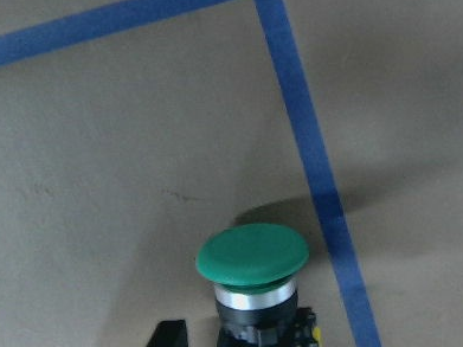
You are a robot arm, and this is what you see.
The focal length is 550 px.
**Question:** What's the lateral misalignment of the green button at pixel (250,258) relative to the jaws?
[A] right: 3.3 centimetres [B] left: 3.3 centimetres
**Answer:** B

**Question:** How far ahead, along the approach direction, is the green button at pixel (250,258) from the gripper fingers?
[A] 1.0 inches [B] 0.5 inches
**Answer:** A

